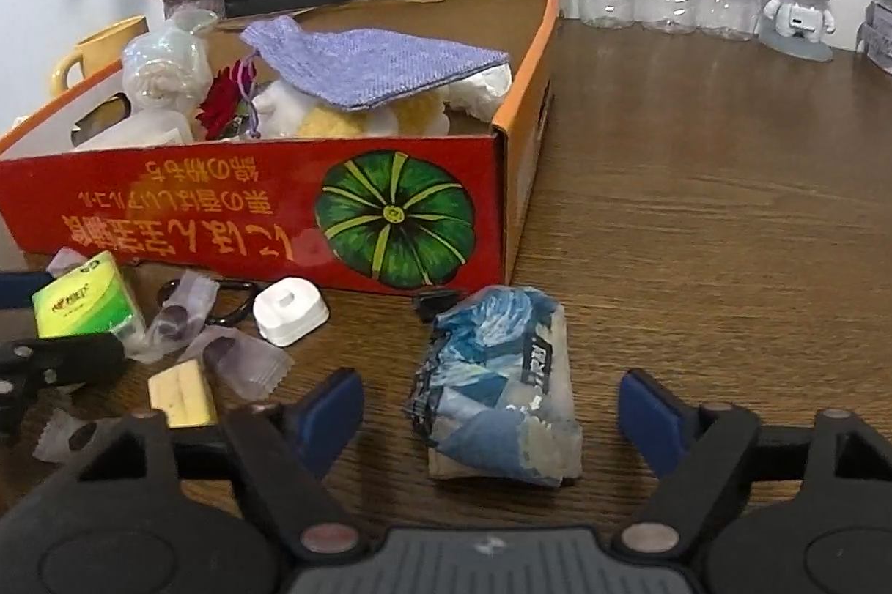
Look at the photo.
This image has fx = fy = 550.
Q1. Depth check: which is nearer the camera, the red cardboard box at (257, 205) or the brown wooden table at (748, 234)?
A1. The red cardboard box is closer to the camera.

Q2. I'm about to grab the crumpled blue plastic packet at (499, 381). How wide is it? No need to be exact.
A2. 5 cm, roughly.

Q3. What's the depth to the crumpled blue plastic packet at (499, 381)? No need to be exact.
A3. The crumpled blue plastic packet at (499, 381) sits about 15 cm away.

